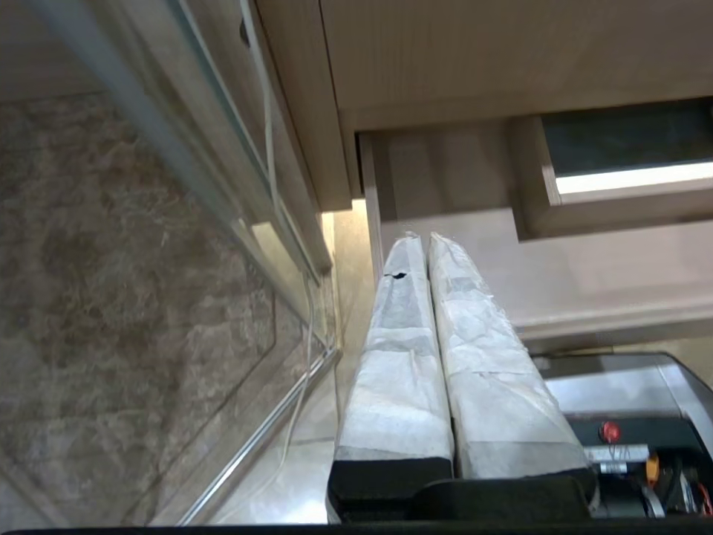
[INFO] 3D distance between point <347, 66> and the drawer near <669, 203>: 504 millimetres
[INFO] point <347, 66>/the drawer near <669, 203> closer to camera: point <347, 66>
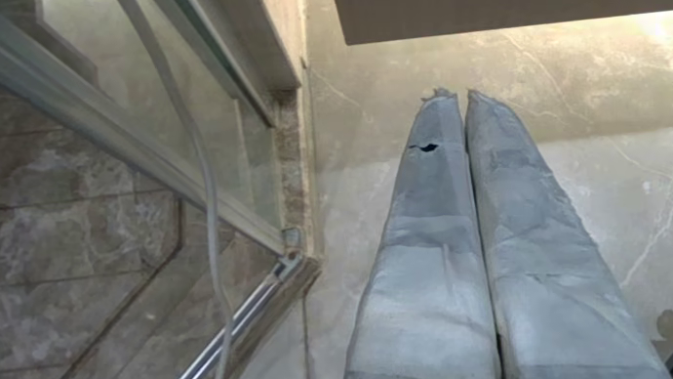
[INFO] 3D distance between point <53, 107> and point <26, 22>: 28 millimetres
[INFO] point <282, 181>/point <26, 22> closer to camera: point <26, 22>
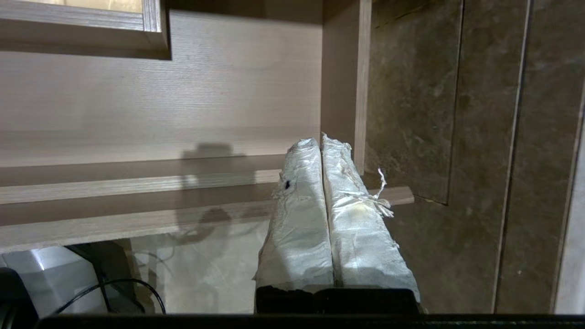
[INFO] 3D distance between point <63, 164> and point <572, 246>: 551 millimetres
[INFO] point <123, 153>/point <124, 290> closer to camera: point <123, 153>
